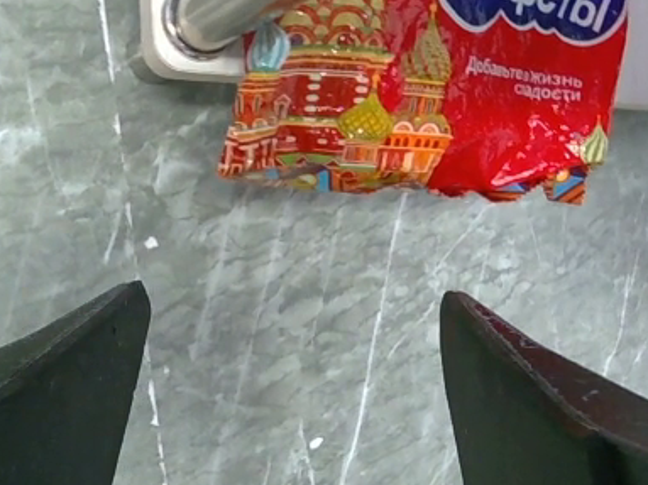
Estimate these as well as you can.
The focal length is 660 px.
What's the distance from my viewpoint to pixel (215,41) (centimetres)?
Roughly 23.8 cm from the viewpoint.
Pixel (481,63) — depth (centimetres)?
Close to 28.2 cm.
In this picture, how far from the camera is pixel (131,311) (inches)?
Roughly 5.5 in from the viewpoint.
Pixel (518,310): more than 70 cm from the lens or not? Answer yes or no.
no
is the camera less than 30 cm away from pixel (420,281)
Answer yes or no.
no
